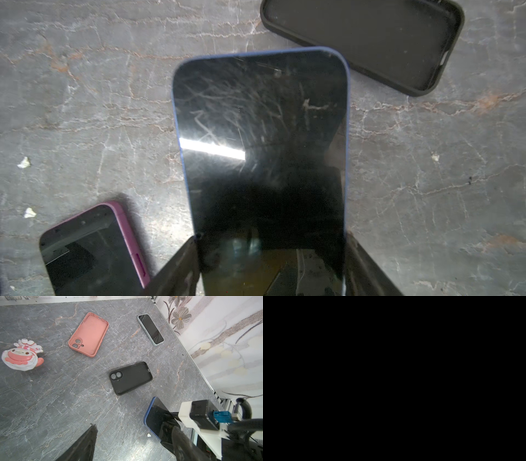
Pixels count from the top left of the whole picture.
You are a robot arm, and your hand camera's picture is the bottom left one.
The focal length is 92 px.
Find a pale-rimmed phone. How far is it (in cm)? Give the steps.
Position in the image: (150, 329)
Endpoints: (141, 314), (159, 344)
Size in pixels = √((159 − 141)² + (344 − 314)²) = 35 px
Real size ≈ 15.3 cm
Distance from the camera = focal length × real size / size in pixels = 92 × 15.3 / 35 = 40.2 cm
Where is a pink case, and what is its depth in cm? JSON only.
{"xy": [88, 334], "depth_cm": 29.4}
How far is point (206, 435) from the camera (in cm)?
14.6
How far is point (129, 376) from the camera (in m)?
0.308
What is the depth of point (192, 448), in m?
0.065
